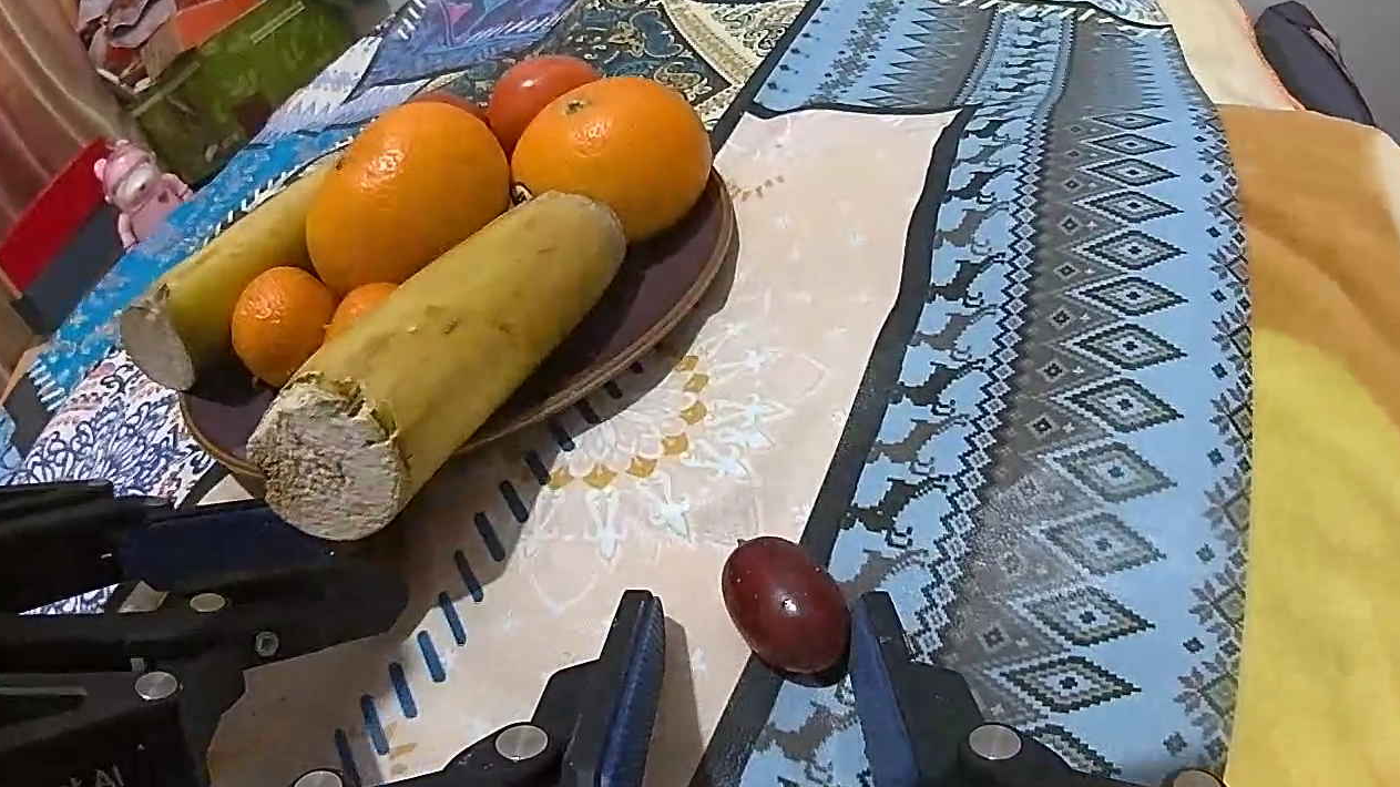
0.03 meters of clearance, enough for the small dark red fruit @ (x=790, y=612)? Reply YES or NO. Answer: YES
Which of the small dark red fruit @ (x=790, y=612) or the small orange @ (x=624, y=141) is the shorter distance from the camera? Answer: small dark red fruit
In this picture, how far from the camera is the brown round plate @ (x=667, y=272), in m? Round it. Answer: 0.18
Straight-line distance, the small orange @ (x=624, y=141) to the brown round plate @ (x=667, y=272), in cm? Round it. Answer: 4
